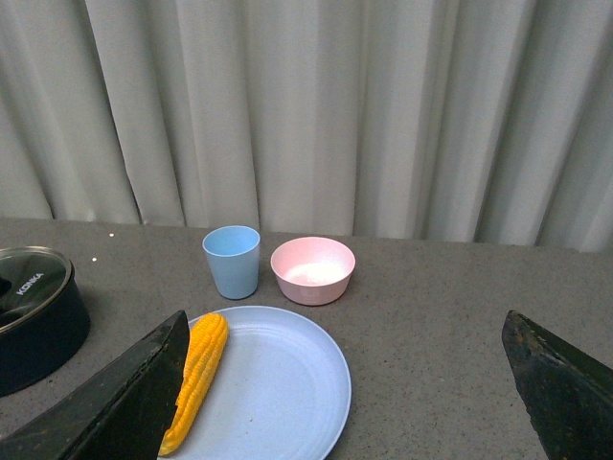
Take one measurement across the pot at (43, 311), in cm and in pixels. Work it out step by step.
Real size ~ 16.2 cm
Edge pixels: (45, 248), (45, 377)
Size in the image = 377 - 248 = 129 px
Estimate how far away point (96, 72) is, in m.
0.590
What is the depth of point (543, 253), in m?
0.640
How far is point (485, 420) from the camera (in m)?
0.375
